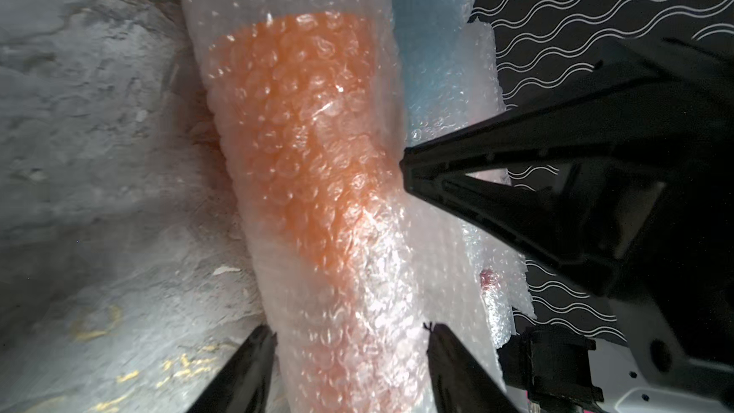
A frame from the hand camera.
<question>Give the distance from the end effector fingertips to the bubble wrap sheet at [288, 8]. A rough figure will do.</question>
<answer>about 0.12 m</answer>
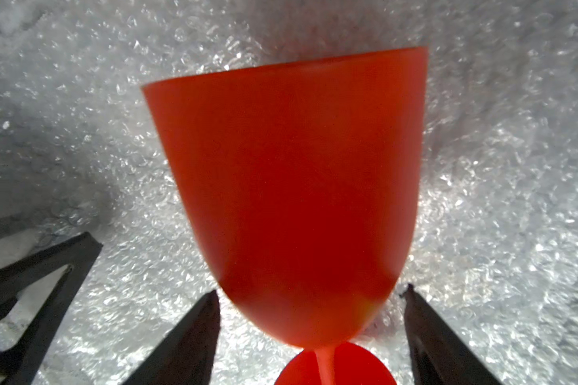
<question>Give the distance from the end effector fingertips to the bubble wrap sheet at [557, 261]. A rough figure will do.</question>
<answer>about 0.13 m</answer>
